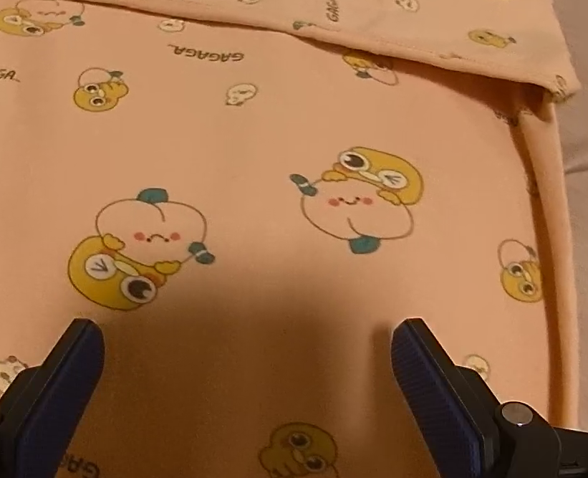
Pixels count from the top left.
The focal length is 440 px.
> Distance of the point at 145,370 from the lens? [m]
0.117 m.
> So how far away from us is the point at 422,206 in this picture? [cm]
15.3 cm.
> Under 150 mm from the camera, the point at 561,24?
No.
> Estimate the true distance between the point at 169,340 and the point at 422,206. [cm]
9.6 cm.
